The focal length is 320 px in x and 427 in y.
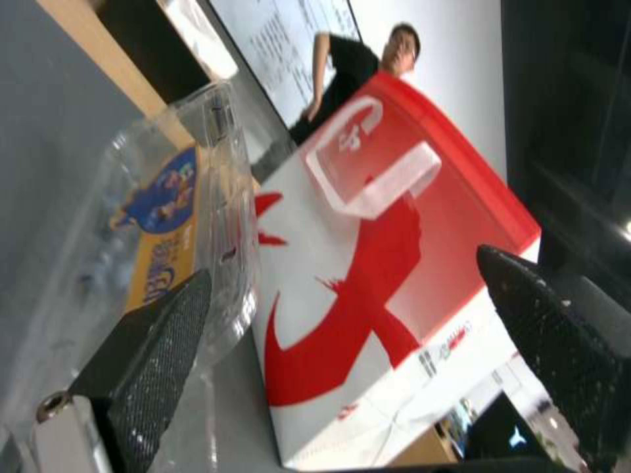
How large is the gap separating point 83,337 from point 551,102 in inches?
189.63

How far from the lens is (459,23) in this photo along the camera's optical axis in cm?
287.7

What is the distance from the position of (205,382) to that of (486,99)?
3925 mm

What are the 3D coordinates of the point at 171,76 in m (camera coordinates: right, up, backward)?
(-0.232, 0.205, -0.518)

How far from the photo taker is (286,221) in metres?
0.413

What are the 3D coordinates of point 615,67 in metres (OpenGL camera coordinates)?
(2.870, 1.257, -2.956)

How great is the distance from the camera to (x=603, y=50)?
9.811ft

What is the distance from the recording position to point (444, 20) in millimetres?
2809

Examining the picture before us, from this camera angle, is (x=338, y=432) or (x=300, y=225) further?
(x=300, y=225)

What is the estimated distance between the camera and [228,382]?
0.304 meters

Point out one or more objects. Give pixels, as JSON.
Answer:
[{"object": "labelled lid", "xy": [164, 229]}]

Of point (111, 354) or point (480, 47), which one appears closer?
point (111, 354)

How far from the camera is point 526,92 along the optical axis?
3.552 meters

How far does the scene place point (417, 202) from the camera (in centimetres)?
32.1

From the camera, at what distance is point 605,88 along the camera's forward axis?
3.102m

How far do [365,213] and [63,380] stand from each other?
0.236 m

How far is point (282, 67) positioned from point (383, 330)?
248.8cm

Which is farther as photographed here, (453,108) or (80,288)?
(453,108)
